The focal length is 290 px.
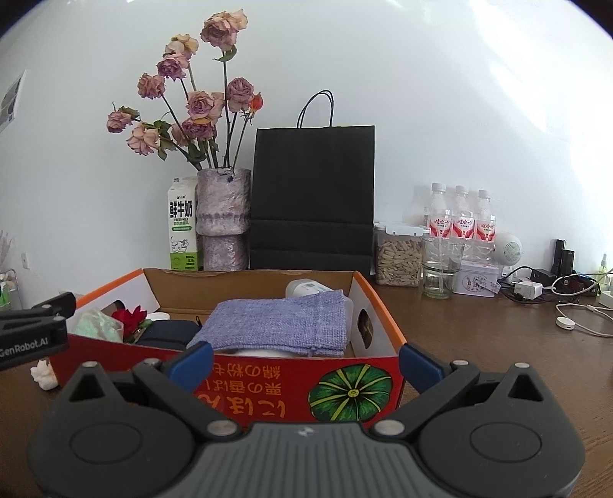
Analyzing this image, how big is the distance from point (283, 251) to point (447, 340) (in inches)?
14.46

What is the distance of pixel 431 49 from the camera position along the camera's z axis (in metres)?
0.505

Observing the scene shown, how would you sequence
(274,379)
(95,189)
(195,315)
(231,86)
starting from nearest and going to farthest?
(274,379)
(195,315)
(231,86)
(95,189)

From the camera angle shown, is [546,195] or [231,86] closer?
[231,86]

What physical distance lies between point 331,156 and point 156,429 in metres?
0.561

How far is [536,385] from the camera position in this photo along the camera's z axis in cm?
6.1

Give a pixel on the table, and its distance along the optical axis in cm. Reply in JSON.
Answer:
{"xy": [479, 345], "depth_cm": 32.2}

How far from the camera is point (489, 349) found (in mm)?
308

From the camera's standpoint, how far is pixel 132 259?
2.590 feet

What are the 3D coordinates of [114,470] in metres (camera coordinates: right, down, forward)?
(-0.036, 0.036, 0.034)

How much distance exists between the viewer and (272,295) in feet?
1.317

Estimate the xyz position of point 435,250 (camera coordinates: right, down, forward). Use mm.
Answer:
(247, -51, 509)

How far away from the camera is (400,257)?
557 millimetres

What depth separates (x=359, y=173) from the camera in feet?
1.708

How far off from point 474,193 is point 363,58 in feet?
1.415

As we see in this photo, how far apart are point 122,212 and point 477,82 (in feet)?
3.613

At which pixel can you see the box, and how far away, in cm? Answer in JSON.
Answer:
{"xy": [268, 387], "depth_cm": 18.1}

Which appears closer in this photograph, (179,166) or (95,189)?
(179,166)

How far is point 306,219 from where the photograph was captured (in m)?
0.569
